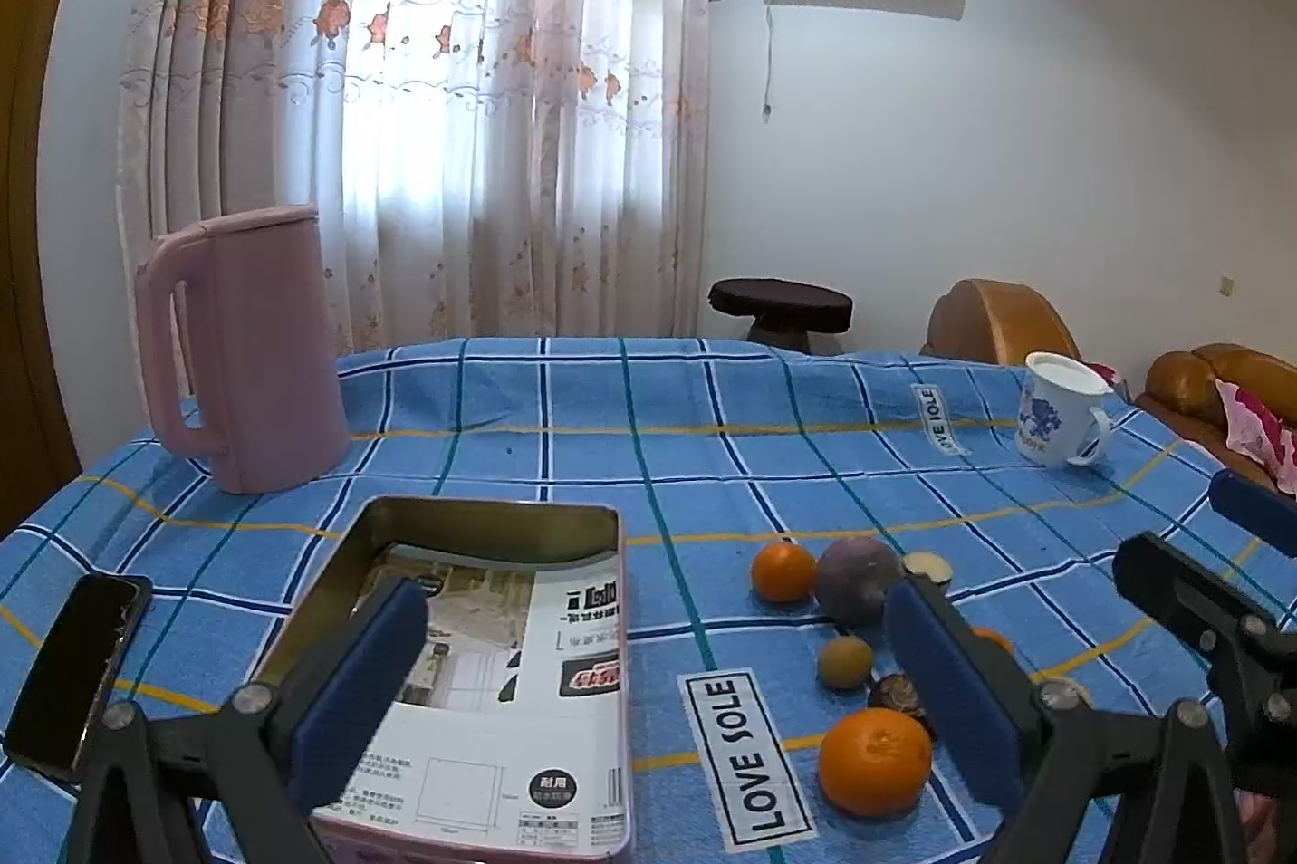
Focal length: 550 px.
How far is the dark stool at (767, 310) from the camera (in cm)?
224.2
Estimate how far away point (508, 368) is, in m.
0.499
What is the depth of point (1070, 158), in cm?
179.4
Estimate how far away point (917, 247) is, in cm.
226.5
